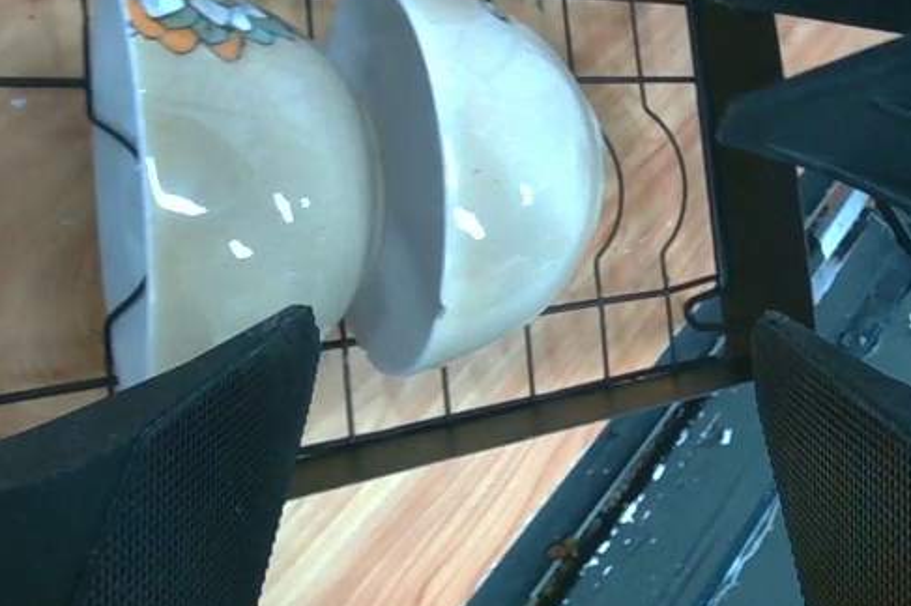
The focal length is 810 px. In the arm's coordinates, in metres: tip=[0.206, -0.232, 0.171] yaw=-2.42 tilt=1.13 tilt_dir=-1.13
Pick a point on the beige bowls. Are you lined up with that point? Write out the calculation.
Beige bowls: at (494, 191)
Where the gripper would land if it went straight down: (403, 328)
Offset right in the picture ≈ 0.011 m
Offset up in the picture ≈ 0.032 m
Picture right, in the arm's axes = (cos(yaw), sin(yaw)) = (cos(-2.42), sin(-2.42)) = (-0.751, -0.661)
Picture up, in the arm's axes = (-sin(yaw), cos(yaw)) = (0.661, -0.751)
Move = offset right × picture right + offset up × picture up = 0.011 × (-0.751, -0.661) + 0.032 × (0.661, -0.751) = (0.013, -0.031) m
Goal = tip + move = (0.206, -0.232) + (0.013, -0.031) = (0.219, -0.263) m
Length of the move = √(0.013² + (-0.031)²) = 0.034 m
Lined up (within 0.02 m)? 0.034 ≥ 0.02, so no
